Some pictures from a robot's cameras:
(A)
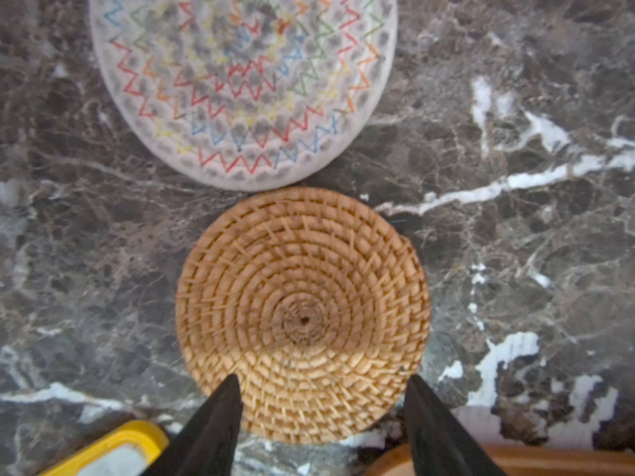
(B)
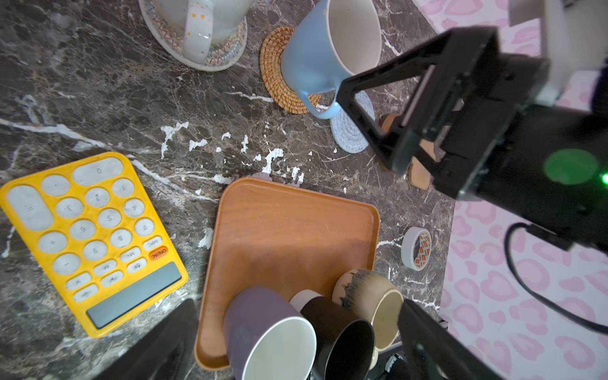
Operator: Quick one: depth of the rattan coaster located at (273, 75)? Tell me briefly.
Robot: About 11.1 inches.
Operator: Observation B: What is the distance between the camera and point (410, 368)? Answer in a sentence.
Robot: I'd estimate 3.4 inches.
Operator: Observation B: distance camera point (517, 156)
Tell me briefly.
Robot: 4.2 inches from the camera.
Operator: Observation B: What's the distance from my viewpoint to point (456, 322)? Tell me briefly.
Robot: 25.8 inches.
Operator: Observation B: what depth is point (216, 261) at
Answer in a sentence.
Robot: Point (216, 261) sits about 10.1 inches away.
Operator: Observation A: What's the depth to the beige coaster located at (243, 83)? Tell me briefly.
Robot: Looks like 3.8 inches.
